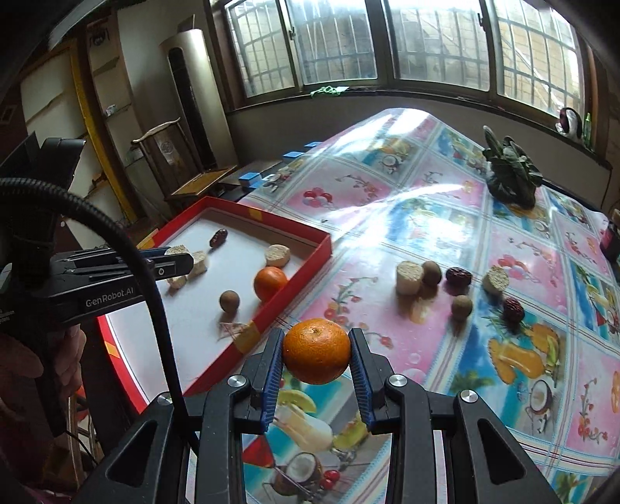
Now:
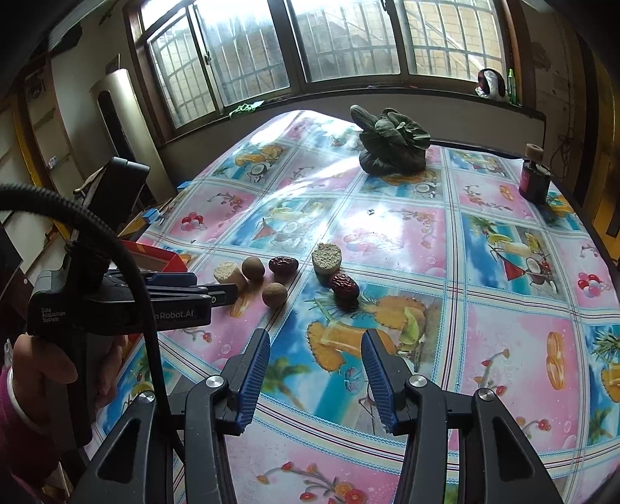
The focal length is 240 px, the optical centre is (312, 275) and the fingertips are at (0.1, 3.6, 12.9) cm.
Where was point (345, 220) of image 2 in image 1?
[493, 242]
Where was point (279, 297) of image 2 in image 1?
[468, 311]
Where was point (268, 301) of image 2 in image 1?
[458, 312]
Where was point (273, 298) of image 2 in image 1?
[465, 311]
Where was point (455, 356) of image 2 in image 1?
[573, 378]
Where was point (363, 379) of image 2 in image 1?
[527, 392]
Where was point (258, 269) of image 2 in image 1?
[438, 276]
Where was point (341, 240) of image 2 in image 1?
[496, 263]
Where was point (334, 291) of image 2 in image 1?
[505, 312]
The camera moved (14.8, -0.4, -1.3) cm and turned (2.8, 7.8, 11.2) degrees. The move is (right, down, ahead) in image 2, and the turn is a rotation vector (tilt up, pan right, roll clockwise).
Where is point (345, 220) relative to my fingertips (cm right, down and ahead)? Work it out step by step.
Same point in image 1: (493, 242)
Lens distortion: too large to triangulate
Estimated depth: about 29.0 cm
Right of the camera: about 4.2 cm
Down from the camera: about -6.9 cm
From the fingertips = (right, down, depth) - fingertips = (4.2, -6.9, 29.0) - (0.1, 3.6, 12.9) = (4.1, -10.5, 16.1) cm
Would the fingertips close on that exact spot? no
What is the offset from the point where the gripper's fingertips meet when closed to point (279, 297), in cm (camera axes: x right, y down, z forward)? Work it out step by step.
Same point in image 1: (468, 311)
Lens distortion: too large to triangulate
Estimated depth: about 20.8 cm
Right of the camera = (x - centre x) * depth / focal length = (279 - 312) * 20.8 / 240 = -2.9 cm
Down from the camera = (y - centre y) * depth / focal length = (297 - 275) * 20.8 / 240 = 1.9 cm
From the fingertips = (right, down, depth) - fingertips = (-2.9, 1.9, 20.8) - (0.1, 3.6, 12.9) = (-3.0, -1.7, 7.9) cm
Would the fingertips close on that exact spot? no
